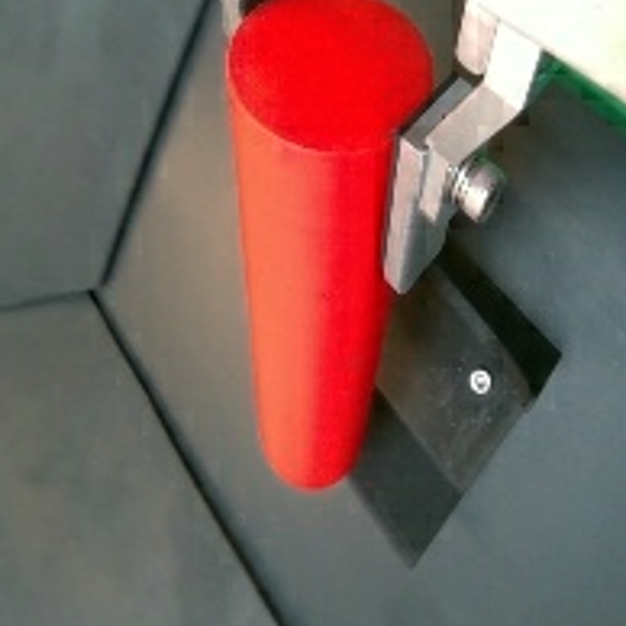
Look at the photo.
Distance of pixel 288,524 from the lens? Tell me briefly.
Estimated at 34.9 cm.
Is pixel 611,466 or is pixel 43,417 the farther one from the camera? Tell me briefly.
Probably pixel 43,417.
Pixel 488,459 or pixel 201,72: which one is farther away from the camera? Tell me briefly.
Pixel 201,72 sits farther back.
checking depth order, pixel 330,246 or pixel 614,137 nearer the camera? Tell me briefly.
Pixel 330,246 is in front.
